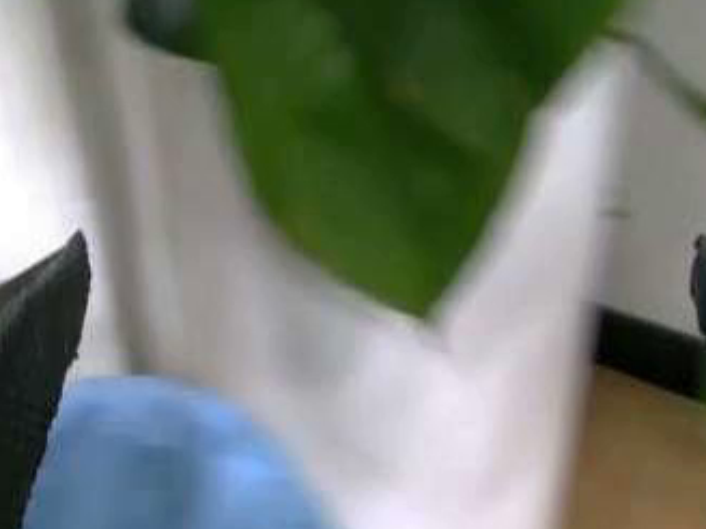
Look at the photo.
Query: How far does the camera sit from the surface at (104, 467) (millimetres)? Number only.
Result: 302
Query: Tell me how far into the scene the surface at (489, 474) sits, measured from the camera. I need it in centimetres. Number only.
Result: 49.6
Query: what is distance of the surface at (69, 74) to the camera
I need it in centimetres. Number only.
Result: 64.8
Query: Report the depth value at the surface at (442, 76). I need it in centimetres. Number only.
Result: 24.9
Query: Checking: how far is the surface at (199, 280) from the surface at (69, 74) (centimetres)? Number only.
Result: 30.2
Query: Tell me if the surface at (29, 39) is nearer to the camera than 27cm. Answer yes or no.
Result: No
